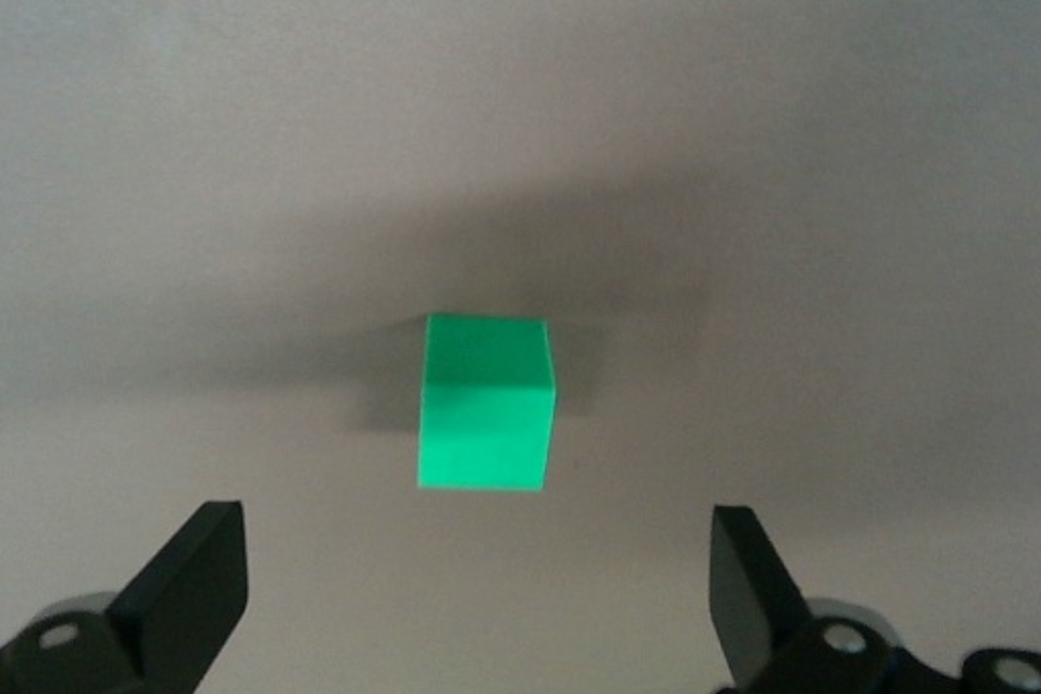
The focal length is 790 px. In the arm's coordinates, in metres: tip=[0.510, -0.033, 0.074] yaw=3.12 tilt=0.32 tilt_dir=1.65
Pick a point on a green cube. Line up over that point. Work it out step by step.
Green cube: pixel (488, 368)
Where the gripper would land: (481, 481)
Offset right in the image: about 0.002 m
Offset up in the image: about 0.026 m
Image right, in the arm's axes = (cos(yaw), sin(yaw)) = (cos(3.12), sin(3.12)) = (-1.000, 0.022)
Image up, in the arm's axes = (-sin(yaw), cos(yaw)) = (-0.022, -1.000)
Move = offset right * image right + offset up * image up = 0.002 * (-1.000, 0.022) + 0.026 * (-0.022, -1.000) = (-0.003, -0.026) m
Goal = tip + move = (0.510, -0.033) + (-0.003, -0.026) = (0.507, -0.059) m
Length of the move = sqrt((-0.003)^2 + (-0.026)^2) = 0.026 m
Lined up before moving (within 0.02 m)? 0.026 >= 0.02, so no
